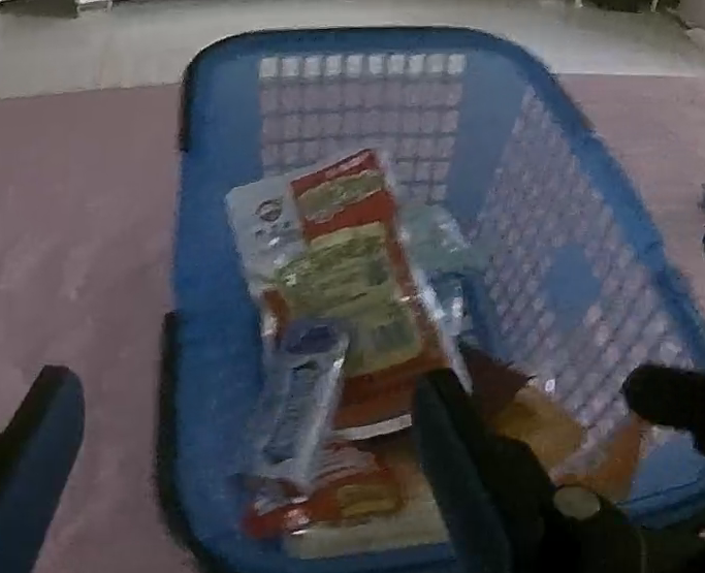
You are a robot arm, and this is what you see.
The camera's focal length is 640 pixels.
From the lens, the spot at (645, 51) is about 151.6 cm away.
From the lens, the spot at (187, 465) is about 15.5 cm away.
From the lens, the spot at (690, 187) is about 44.6 cm away.
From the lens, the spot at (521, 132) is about 30.9 cm away.
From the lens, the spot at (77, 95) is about 46.1 cm away.
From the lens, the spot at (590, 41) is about 151.2 cm away.
